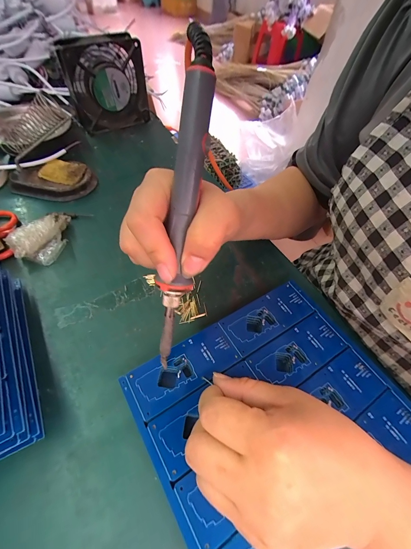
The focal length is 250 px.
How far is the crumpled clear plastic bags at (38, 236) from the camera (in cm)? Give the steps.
Endpoints: (5, 240), (66, 240)
Actual size ≈ 6.9 cm
Size in pixels = 66 - 5 = 61 px
Depth = focal length × actual size / size in pixels = 250 × 6.9 / 61 = 28.3 cm
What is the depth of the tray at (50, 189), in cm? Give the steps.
Endpoints: (10, 187), (97, 181)
Actual size ≈ 12.1 cm
Size in pixels = √((97 - 10)² + (187 - 181)²) = 87 px
Depth = focal length × actual size / size in pixels = 250 × 12.1 / 87 = 34.8 cm
